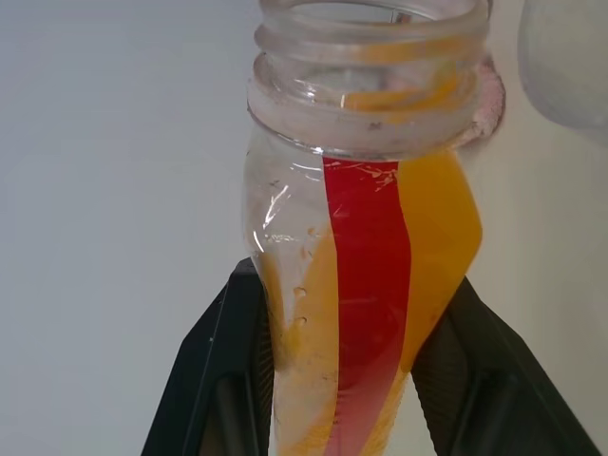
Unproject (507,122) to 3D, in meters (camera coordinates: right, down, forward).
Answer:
(0.175, -0.092, 0.325)

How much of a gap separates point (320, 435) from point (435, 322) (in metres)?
0.040

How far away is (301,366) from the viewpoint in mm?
73

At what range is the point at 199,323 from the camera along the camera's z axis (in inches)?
2.69

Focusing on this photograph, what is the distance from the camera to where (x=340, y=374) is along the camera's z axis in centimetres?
7.1

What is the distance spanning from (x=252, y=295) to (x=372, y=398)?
3.2cm

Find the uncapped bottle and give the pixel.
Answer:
[366,237]

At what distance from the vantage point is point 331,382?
73 mm

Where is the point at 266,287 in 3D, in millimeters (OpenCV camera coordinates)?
(-7, 11, 72)

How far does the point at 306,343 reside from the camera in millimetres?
68

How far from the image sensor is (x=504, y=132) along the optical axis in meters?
0.327

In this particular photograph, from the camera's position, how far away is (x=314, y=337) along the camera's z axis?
6.6 centimetres

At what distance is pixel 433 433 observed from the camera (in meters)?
0.076

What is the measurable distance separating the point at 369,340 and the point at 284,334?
0.016 m
